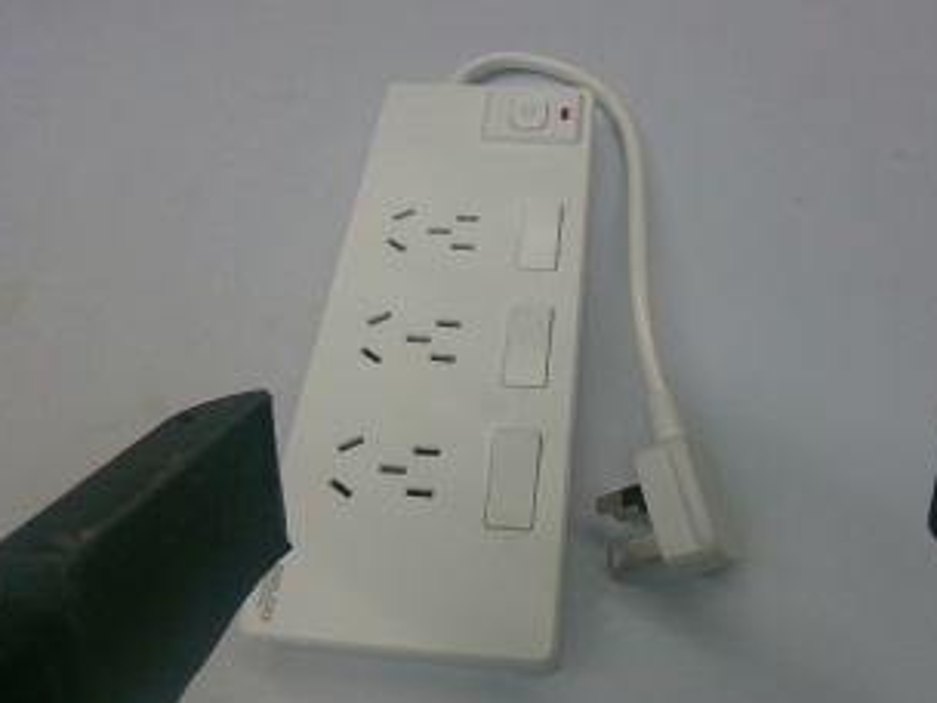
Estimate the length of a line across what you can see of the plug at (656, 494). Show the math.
True size ≈ 3.3 cm
Opposite edges: (642, 450), (681, 567)
Size in pixels = √((681 − 642)² + (567 − 450)²) = 123 px
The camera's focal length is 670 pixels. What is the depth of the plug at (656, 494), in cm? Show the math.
Distance from the camera = focal length × true size / size in pixels = 670 × 3.3 / 123 = 18.0 cm
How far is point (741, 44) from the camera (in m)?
0.31
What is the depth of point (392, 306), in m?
0.22
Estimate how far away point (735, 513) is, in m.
0.21
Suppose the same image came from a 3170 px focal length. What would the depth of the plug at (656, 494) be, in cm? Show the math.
Distance from the camera = focal length × true size / size in pixels = 3170 × 3.3 / 123 = 85.0 cm
